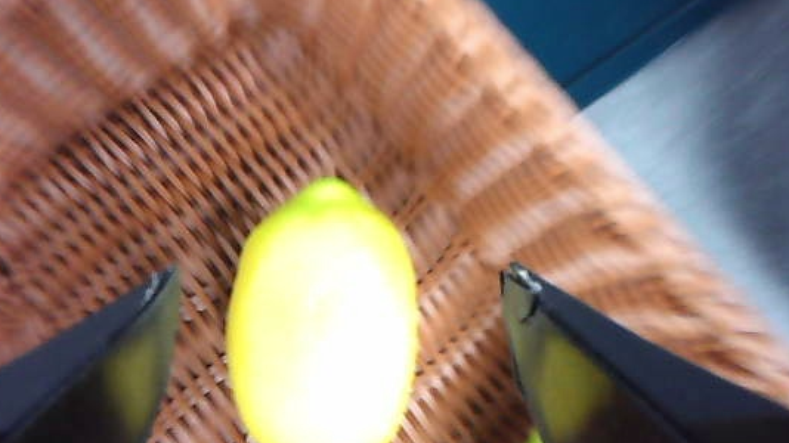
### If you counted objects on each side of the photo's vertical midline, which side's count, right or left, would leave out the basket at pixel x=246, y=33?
right

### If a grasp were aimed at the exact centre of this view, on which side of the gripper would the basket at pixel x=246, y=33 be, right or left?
left

